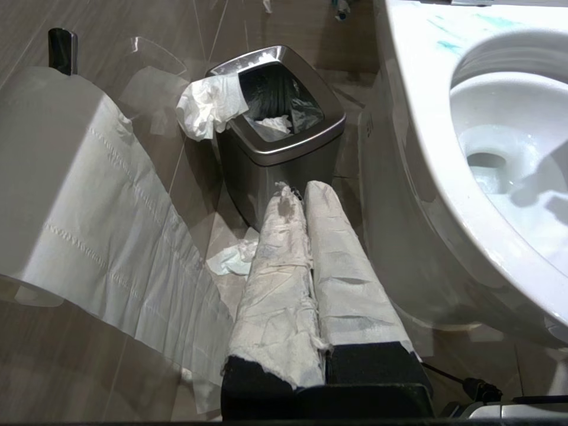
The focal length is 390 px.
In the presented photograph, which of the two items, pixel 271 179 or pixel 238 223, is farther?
pixel 238 223

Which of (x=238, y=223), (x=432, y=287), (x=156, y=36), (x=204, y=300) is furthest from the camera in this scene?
(x=238, y=223)

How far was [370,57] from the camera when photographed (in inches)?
46.18

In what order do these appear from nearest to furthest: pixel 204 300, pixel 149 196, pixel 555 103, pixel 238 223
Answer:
1. pixel 149 196
2. pixel 204 300
3. pixel 555 103
4. pixel 238 223

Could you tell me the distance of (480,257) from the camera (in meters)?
0.387

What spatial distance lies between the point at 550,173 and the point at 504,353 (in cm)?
36.1

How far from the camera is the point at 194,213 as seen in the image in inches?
28.91

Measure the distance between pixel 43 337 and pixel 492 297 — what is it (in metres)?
0.431

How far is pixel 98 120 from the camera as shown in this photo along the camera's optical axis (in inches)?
7.59

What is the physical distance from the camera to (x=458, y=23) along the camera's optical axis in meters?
0.547

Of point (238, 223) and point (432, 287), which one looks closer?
point (432, 287)

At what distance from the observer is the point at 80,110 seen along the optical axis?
0.185 m

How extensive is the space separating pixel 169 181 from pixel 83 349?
278mm

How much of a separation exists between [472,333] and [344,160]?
481 mm

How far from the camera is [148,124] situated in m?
0.491

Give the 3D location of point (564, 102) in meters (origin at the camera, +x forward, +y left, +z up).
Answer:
(0.593, -0.415, 0.164)

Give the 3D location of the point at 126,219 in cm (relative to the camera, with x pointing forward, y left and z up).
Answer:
(22.0, 9.1, -0.3)

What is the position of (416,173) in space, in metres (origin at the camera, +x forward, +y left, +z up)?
(0.467, -0.156, 0.047)

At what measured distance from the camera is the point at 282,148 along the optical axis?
59.8 cm

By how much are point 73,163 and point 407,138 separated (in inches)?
15.69

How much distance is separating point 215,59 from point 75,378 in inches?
23.79

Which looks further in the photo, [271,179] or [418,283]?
[418,283]

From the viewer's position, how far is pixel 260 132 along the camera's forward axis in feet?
2.125
